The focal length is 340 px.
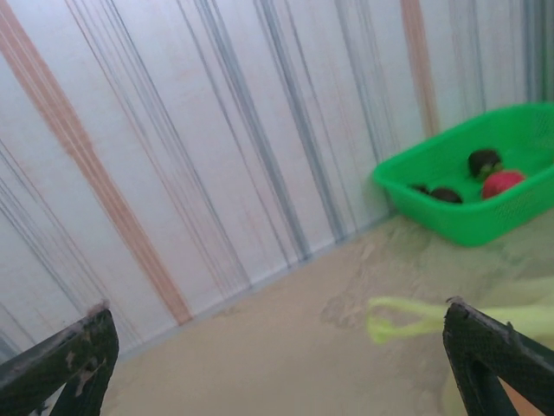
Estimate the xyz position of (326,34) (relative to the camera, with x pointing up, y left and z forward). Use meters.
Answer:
(0.294, -0.091, 0.576)

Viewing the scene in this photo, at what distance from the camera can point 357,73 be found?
61.5 cm

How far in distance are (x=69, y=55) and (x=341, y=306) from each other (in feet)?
1.751

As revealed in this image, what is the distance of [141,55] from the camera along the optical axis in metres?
0.499

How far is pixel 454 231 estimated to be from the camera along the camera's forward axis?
0.519m

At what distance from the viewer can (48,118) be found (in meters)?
0.484

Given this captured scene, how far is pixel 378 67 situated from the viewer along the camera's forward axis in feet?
2.047

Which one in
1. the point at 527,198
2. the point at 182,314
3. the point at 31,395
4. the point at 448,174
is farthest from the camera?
the point at 448,174

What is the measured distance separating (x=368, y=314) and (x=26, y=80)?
577mm

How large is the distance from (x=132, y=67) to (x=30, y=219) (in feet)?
0.923

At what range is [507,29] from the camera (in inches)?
27.02

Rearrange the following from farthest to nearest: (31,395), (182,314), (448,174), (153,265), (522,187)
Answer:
1. (448,174)
2. (182,314)
3. (153,265)
4. (522,187)
5. (31,395)

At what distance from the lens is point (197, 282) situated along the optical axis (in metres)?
0.636

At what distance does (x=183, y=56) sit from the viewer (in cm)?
51.8

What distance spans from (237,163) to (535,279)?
1.523 ft

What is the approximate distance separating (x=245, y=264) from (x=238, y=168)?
0.622 feet

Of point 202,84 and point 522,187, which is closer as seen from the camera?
point 522,187

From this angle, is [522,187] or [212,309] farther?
[212,309]

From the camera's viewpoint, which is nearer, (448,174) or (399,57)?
(399,57)

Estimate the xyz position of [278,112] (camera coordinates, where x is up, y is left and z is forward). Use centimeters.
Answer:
(16.3, -0.8, 59.0)

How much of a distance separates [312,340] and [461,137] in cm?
52.7

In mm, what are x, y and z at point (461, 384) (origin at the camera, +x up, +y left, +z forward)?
(-45, -48, 85)

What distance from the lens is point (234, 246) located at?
2.096 feet
